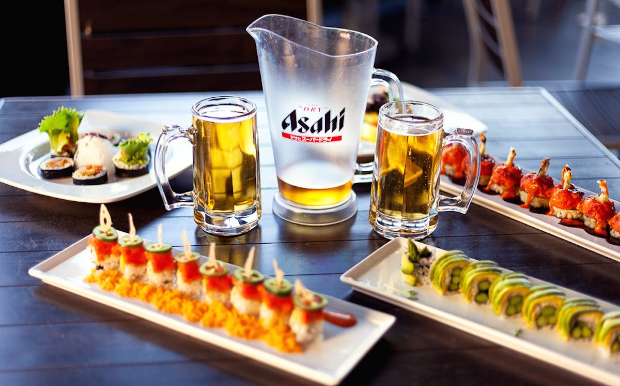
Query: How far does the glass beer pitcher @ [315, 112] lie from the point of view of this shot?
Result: Roughly 108.4 cm
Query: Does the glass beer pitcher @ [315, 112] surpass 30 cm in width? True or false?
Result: False
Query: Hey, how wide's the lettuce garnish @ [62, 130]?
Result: Roughly 4.9 cm
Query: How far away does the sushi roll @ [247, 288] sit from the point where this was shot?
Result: Roughly 94.6 cm
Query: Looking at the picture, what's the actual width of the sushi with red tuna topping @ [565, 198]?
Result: Roughly 3.7 cm
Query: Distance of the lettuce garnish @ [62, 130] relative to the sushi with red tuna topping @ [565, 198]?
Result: Roughly 62.8 cm
